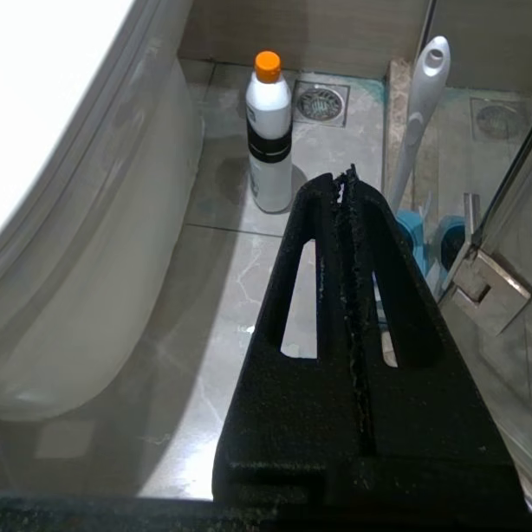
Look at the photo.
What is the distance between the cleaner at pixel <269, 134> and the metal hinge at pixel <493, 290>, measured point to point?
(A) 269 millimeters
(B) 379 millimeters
(B) 379 millimeters
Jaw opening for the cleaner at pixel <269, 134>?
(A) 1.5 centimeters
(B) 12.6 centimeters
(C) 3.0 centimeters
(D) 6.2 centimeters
(D) 6.2 centimeters
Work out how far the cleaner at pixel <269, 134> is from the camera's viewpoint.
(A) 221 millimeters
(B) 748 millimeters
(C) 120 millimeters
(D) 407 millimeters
(B) 748 millimeters
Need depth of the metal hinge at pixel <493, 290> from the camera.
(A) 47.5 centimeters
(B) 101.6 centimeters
(A) 47.5 centimeters
